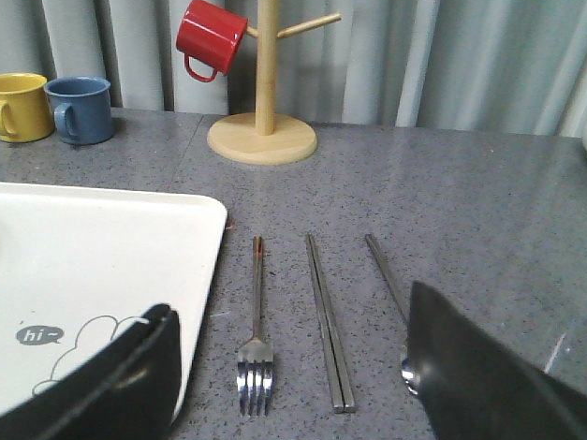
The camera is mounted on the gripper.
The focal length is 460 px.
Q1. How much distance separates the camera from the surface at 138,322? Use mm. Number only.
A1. 102

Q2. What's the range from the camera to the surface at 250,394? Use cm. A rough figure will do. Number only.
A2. 30

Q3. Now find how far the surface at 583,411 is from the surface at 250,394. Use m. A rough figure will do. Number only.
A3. 0.26

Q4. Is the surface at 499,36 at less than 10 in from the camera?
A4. No

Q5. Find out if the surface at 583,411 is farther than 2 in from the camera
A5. Yes

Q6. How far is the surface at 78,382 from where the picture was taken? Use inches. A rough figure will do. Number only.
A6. 3

